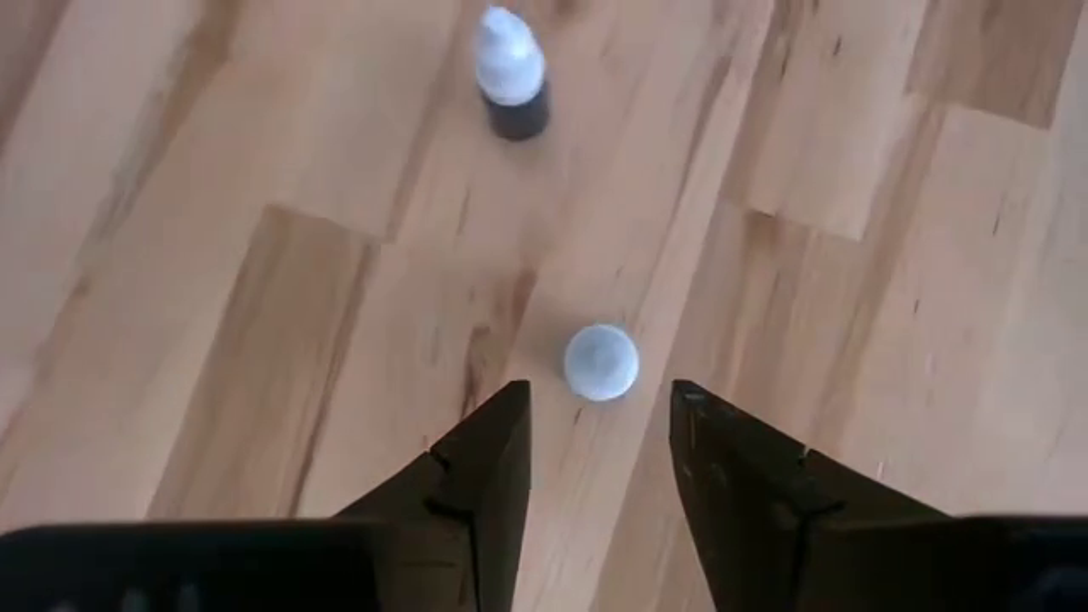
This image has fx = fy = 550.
the small bottle how wide
Roughly is fine. 2cm.
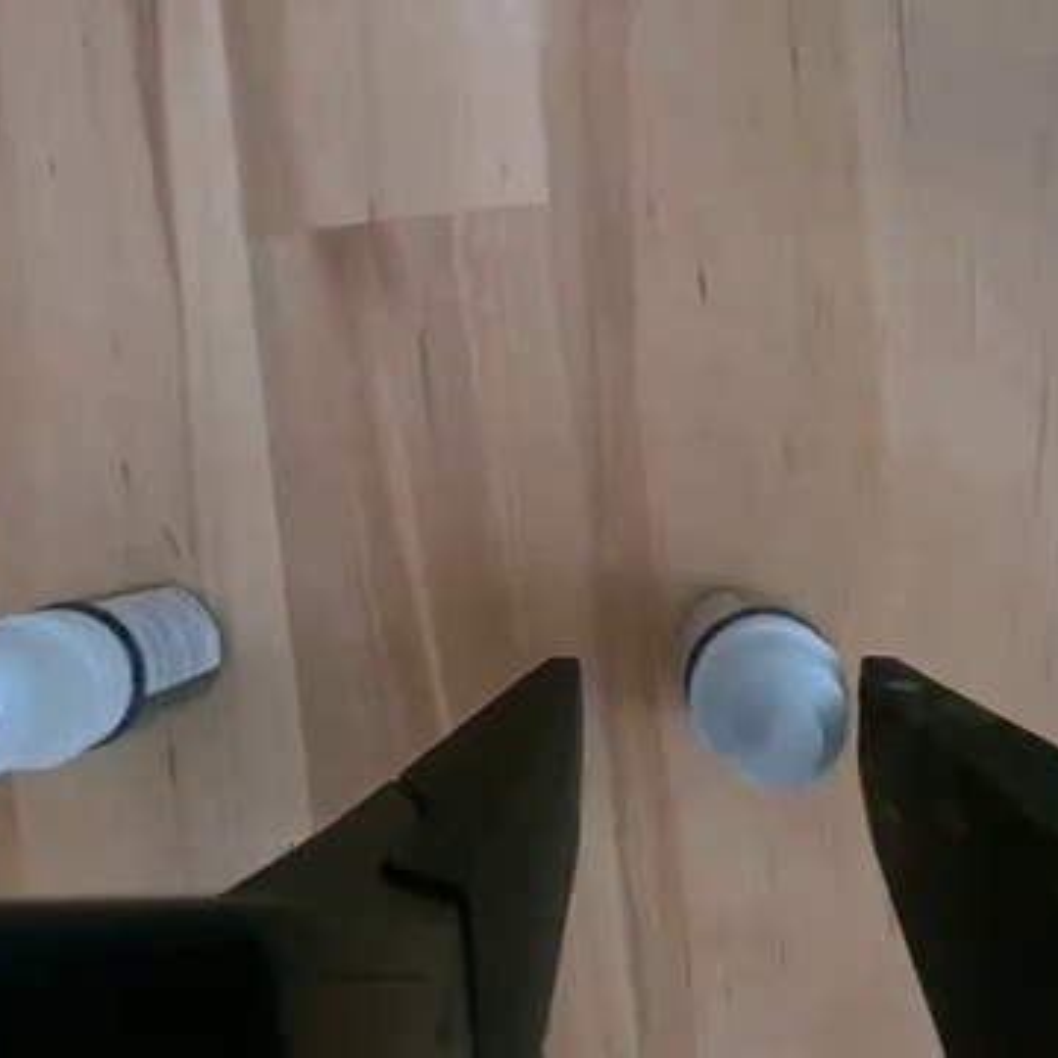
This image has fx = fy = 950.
the white-capped food coloring bottle how wide
Roughly is fine. 2cm.
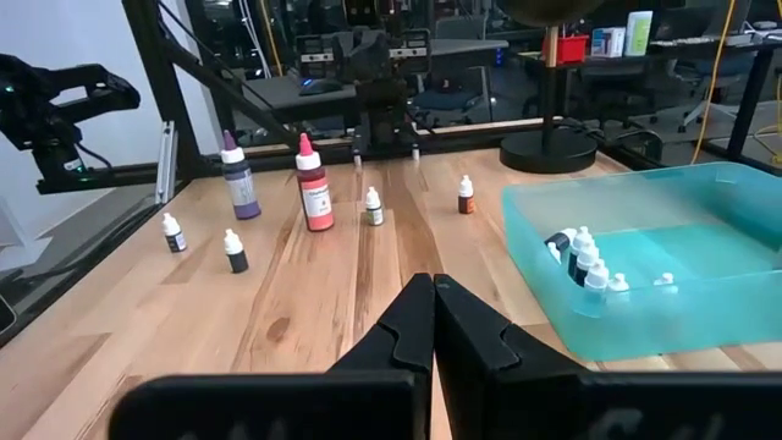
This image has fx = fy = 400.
the pink-red bottle how wide
Roughly is fine. 4cm.
